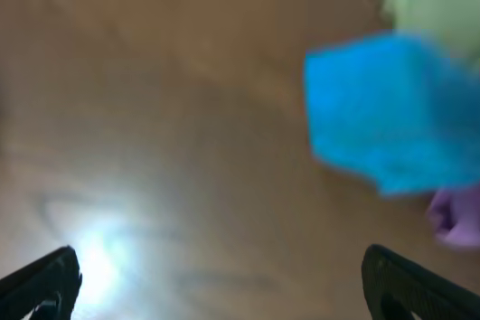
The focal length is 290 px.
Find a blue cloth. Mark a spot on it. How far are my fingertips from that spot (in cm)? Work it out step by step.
Where the fingertips would meet: at (215, 269), depth ≈ 9.5 cm
Blue cloth: at (409, 116), depth ≈ 28.6 cm
Ahead = object depth − fingertip depth = 28.6 − 9.5 = 19.1 cm
Right of the fingertips ≈ 19.0 cm
Down from the fingertips ≈ -7.9 cm
Straight-line distance = √(ahead² + right² + down²) = √(19.1² + 19.0² + (-7.9)²) = 28.1 cm
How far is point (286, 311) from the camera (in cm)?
31.5
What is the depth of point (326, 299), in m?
0.313
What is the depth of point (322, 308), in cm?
31.3
